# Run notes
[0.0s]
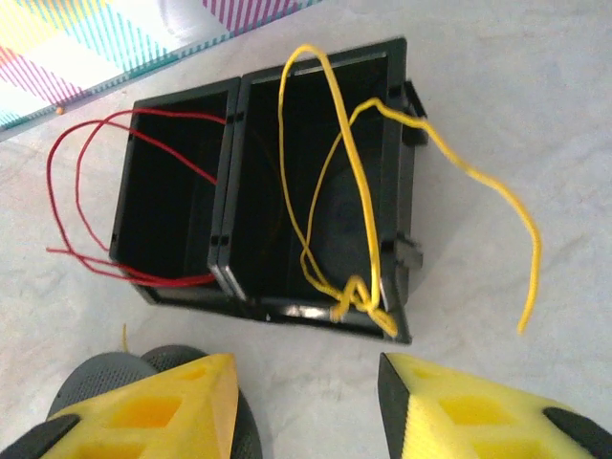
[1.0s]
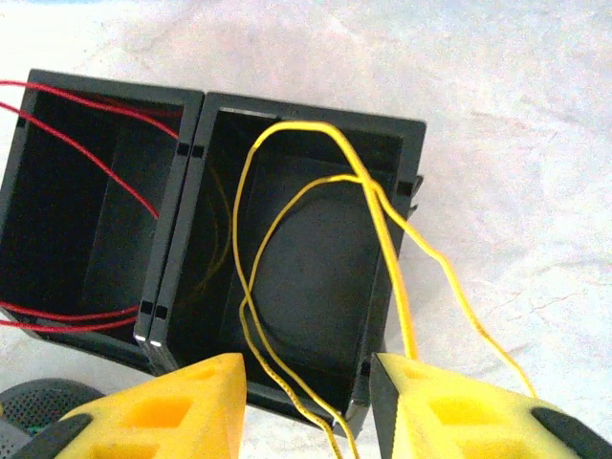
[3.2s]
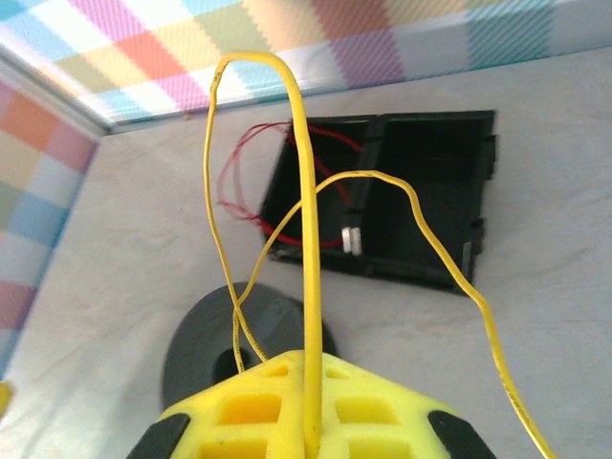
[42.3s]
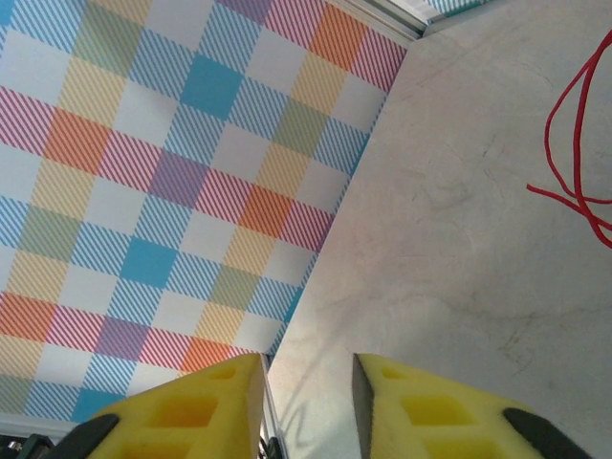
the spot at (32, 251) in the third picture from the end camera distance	10 inches
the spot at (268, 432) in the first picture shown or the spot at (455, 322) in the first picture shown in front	The spot at (455, 322) in the first picture shown
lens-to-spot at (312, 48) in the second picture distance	11 inches
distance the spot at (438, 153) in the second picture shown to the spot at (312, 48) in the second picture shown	5 inches
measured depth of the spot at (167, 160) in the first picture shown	14 inches
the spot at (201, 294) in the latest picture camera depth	30 inches
